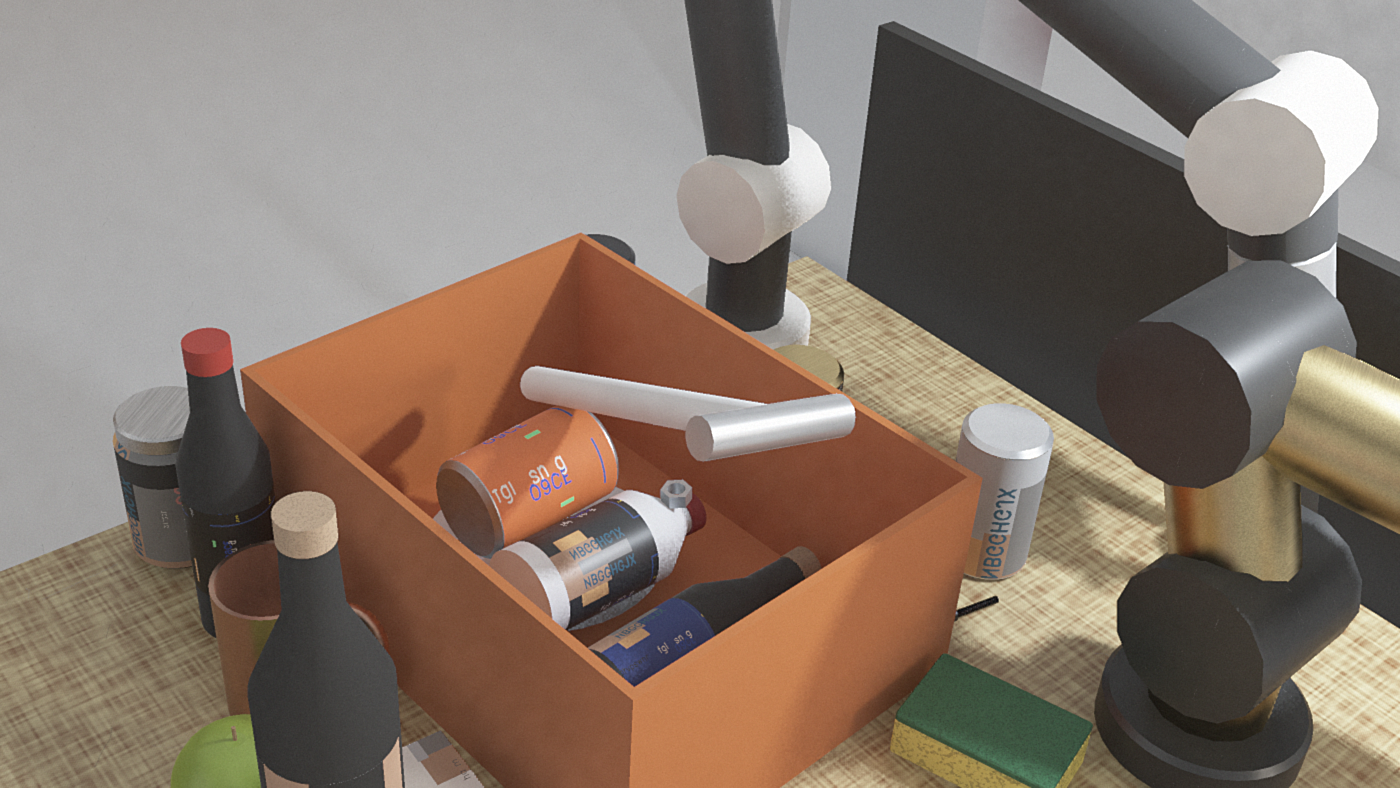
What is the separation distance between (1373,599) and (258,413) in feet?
2.87

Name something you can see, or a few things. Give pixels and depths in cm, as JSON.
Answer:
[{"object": "bottle", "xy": [219, 464], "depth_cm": 103.9}]

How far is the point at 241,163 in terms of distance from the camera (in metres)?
3.02

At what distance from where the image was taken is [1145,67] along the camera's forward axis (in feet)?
3.44

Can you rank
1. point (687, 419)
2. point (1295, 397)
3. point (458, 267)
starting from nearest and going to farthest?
point (1295, 397) < point (687, 419) < point (458, 267)

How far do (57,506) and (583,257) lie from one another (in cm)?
124.4

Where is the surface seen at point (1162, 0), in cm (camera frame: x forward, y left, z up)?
(104.5, -29.8, 25.3)

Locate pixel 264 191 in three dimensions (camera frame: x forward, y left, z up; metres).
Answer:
(2.939, 0.789, 0.367)

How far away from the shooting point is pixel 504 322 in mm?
1246

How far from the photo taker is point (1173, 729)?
1.06 meters

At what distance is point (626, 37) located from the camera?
3.59 metres

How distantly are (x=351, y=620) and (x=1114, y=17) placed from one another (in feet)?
2.02

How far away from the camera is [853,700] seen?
1060 mm

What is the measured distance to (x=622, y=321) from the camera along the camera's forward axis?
126.2 cm

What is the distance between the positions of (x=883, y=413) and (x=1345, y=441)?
1.668 feet

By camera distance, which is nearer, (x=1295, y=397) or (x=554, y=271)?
(x=1295, y=397)

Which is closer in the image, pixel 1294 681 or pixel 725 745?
pixel 725 745

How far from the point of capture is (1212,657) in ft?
3.25
